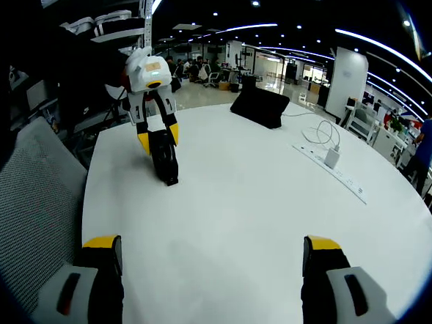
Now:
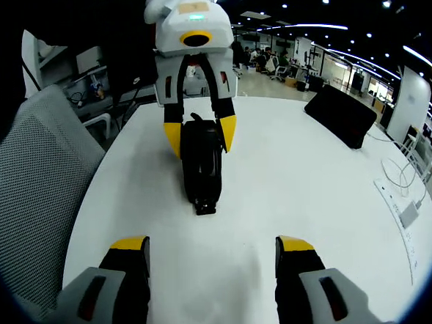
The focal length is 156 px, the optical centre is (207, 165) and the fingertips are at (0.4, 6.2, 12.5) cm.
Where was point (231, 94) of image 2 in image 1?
[173, 111]
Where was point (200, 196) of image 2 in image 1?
[167, 175]
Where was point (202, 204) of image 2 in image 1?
[169, 178]
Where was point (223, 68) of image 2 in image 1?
[166, 96]
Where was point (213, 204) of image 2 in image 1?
[175, 177]
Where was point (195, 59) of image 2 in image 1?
[150, 94]
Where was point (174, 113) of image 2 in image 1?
[143, 127]
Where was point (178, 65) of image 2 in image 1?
[141, 98]
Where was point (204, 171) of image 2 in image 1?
[167, 157]
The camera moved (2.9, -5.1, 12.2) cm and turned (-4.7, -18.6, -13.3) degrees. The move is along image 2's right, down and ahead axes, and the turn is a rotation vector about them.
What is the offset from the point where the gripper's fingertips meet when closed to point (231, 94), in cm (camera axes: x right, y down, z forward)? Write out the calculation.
In image 1: (173, 111)
Lens distortion: small
Corrected for the turn = (173, 111) rotated by (4.7, 18.6, 13.3) degrees = (239, 96)
Shift in x = 239 - 231 = 8 px, too small to triangulate
Estimated depth ≈ 16.9 cm
Right of the camera ≈ 2.8 cm
Down from the camera ≈ -8.3 cm
From the fingertips = (right, down, depth) - fingertips = (2.8, -8.3, 16.9) - (0.4, 6.2, 12.5) = (2.4, -14.5, 4.4) cm
Between the fingers? no
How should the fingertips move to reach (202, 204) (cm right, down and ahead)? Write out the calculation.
In image 1: (169, 178)
Lens distortion: small
Corrected for the turn = (169, 178) rotated by (4.7, 18.6, 13.3) degrees = (220, 162)
Shift in y = 162 - 204 = -42 px
Pixels from centre = 162 - 165 = -3 px
Depth = (focal length × move down - pixels from centre × move ahead) / shift = (156 × (-5.1) - (-3) × 12.2) / (-42) = (-795.6 - (-36.6)) / (-42) = -759 / (-42) = 18.1 cm
Right of the camera = (x - centre x) × depth / focal length = (202 - 207) × 18.1 / 156 = -0.6 cm
Down from the camera = (y - centre y) × depth / focal length = (204 - 165) × 18.1 / 156 = 4.5 cm
From the fingertips = (right, down, depth) - fingertips = (-0.6, 4.5, 18.1) - (0.4, 6.2, 12.5) = (-1.0, -1.7, 5.6) cm
Between the fingers? no
